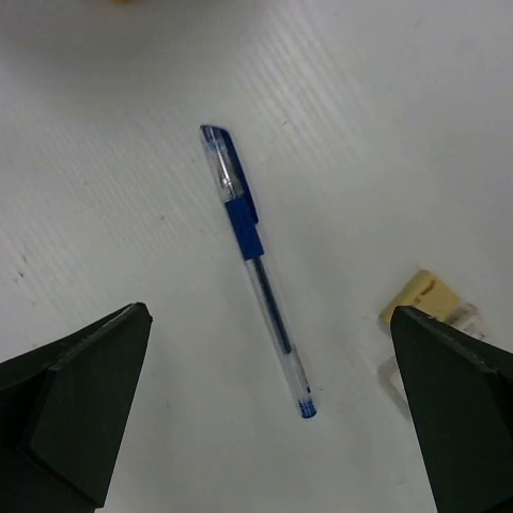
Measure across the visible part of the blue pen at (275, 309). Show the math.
True span ≈ 14.9 cm
Endpoints: (212, 127), (312, 415)
Span in the image = √((312 − 212)² + (415 − 127)²) = 305 px
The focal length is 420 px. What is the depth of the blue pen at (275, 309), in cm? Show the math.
Distance = focal length × true span / span in the image = 420 × 14.9 / 305 = 20.5 cm
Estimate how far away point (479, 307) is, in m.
0.212
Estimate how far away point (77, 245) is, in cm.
20.1
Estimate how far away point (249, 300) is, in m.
0.206
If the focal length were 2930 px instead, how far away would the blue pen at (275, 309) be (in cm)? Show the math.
Distance = focal length × true span / span in the image = 2930 × 14.9 / 305 = 143.1 cm
